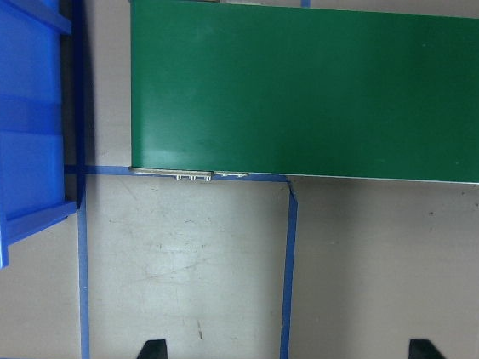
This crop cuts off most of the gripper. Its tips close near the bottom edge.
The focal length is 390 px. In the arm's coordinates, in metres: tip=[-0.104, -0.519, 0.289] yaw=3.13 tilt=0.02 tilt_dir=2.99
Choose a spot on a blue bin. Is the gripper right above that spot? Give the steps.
Blue bin: pixel (26, 203)
Spot straight below the gripper: (267, 225)
Error right in the image ≈ -0.223 m
Error up in the image ≈ 0.041 m
Image right, in the arm's axes = (cos(yaw), sin(yaw)) = (cos(3.13), sin(3.13)) = (-1.000, 0.012)
Image up, in the arm's axes = (-sin(yaw), cos(yaw)) = (-0.012, -1.000)
Move = error right * image right + error up * image up = -0.223 * (-1.000, 0.012) + 0.041 * (-0.012, -1.000) = (0.223, -0.044) m
Target = tip + move = (-0.104, -0.519) + (0.223, -0.044) = (0.119, -0.563) m
Distance to move = sqrt(0.223^2 + (-0.044)^2) = 0.227 m
Lined up (within 0.02 m)? 0.227 >= 0.02, so no
